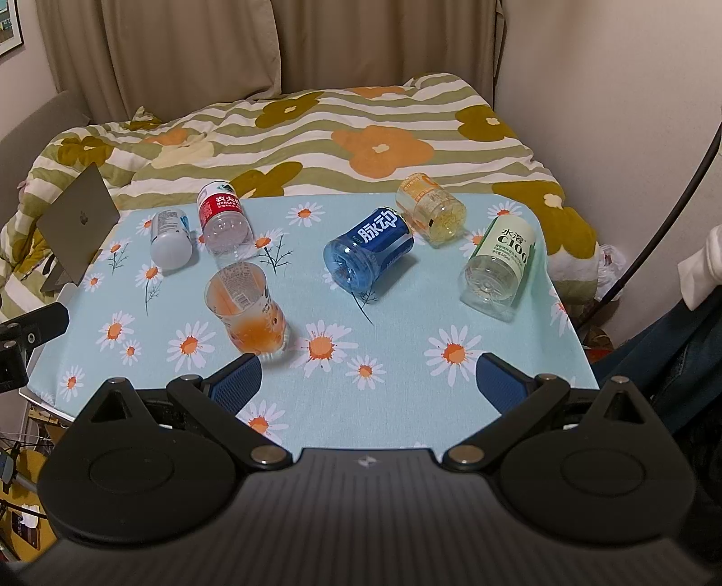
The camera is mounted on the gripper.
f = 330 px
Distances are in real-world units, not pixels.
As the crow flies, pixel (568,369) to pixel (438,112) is 104.0 cm.
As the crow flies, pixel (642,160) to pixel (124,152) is 155.8 cm.
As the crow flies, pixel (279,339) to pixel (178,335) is 13.6 cm.
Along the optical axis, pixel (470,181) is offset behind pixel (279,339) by 40.7 cm.
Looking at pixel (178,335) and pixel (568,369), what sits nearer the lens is pixel (568,369).
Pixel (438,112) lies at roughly 105.5 cm from the camera.
